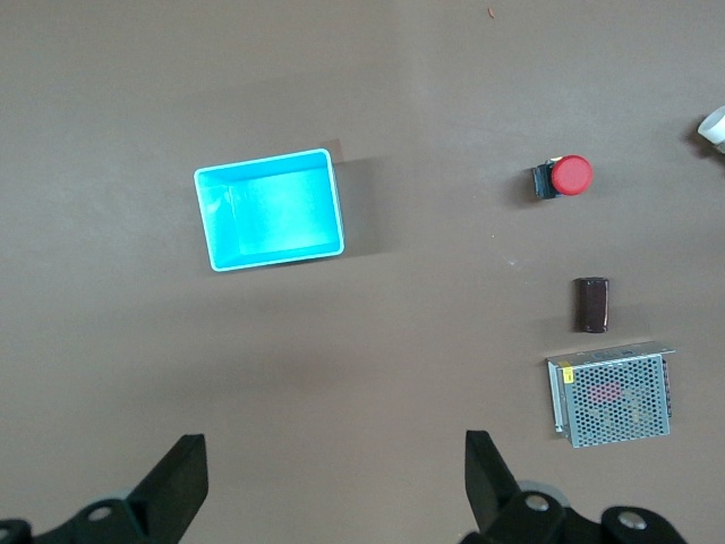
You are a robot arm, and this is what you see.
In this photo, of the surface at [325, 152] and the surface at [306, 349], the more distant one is the surface at [306, 349].
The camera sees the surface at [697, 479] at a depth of 21.2 inches.
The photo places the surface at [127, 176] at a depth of 20.9 inches.
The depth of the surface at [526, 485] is 21.7 inches.
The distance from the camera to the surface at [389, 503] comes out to 22.4 inches.
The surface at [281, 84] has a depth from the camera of 19.9 inches.
